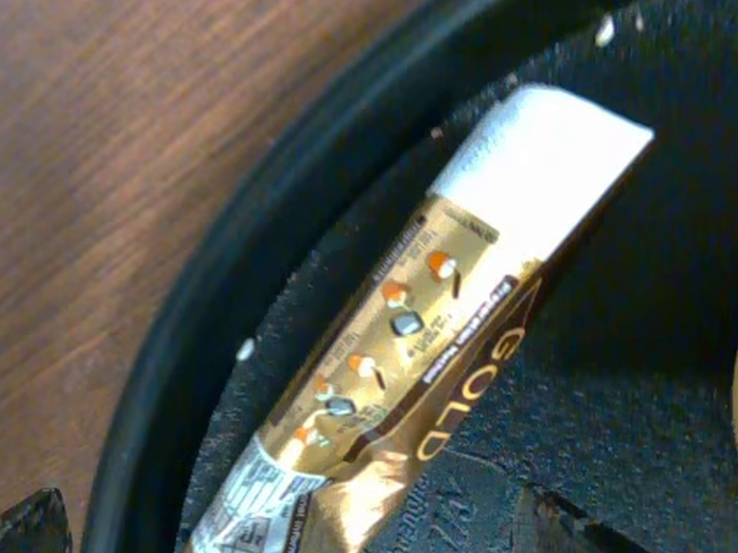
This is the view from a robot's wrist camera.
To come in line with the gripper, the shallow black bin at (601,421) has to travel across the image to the left.
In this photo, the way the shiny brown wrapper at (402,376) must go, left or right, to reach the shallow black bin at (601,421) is right.
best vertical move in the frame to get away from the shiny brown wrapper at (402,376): down
